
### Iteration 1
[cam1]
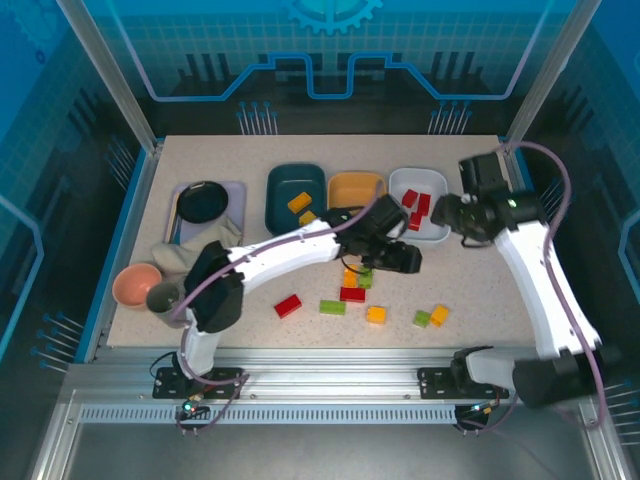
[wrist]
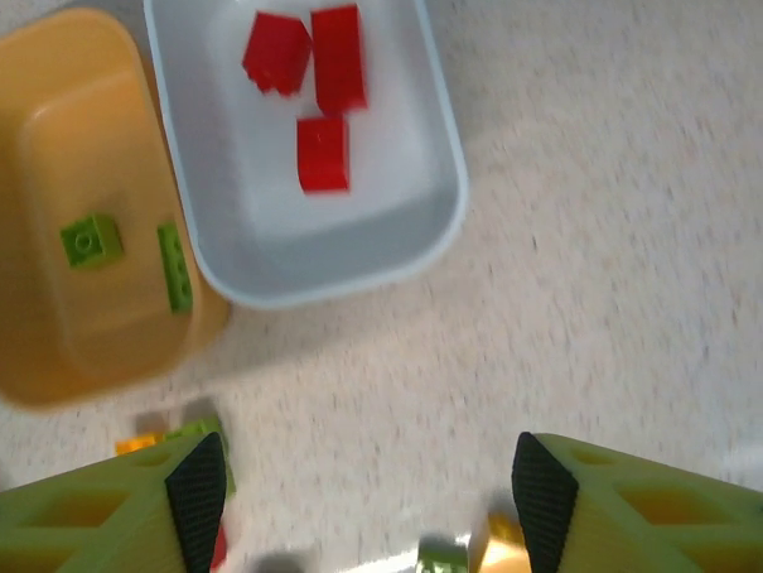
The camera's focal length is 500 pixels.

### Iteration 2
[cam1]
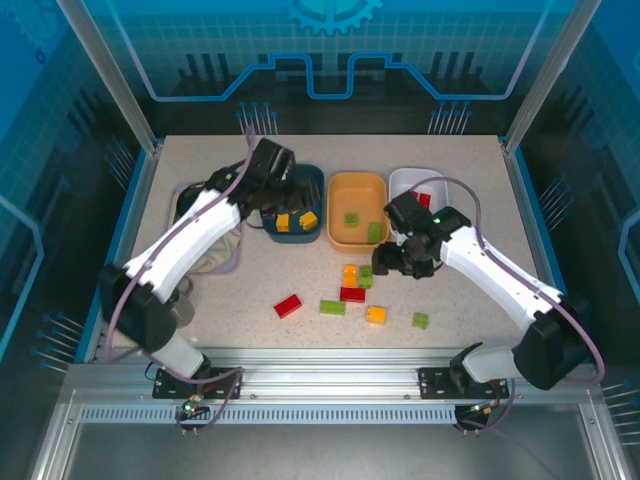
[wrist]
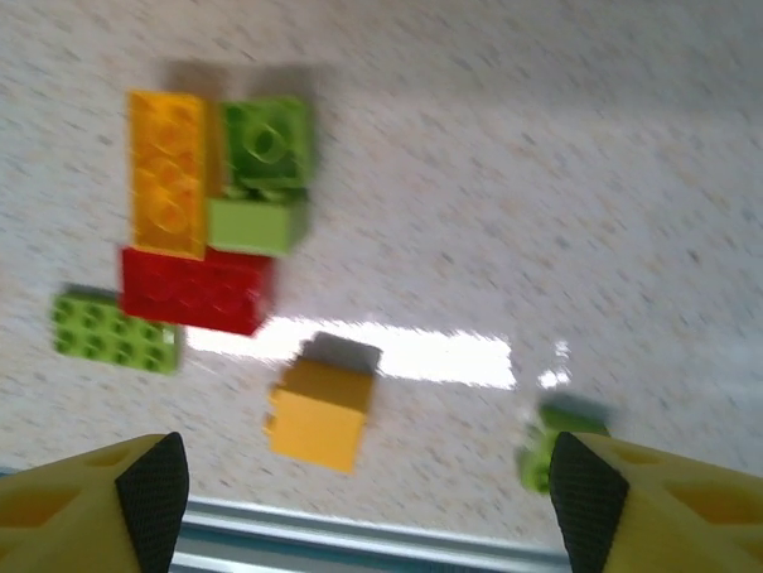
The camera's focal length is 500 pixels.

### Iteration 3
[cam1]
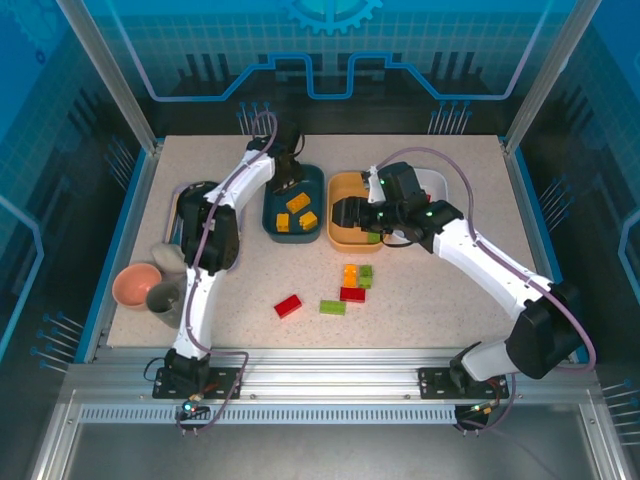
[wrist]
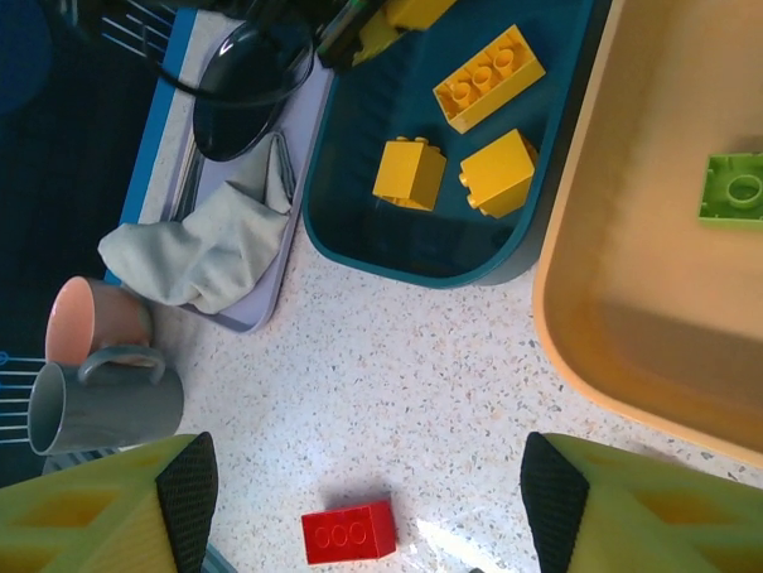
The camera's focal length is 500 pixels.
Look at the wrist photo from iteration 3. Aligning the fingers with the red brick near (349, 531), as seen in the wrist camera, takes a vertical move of 0.220 meters down.
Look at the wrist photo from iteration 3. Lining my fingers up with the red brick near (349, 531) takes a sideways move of 0.009 meters left.
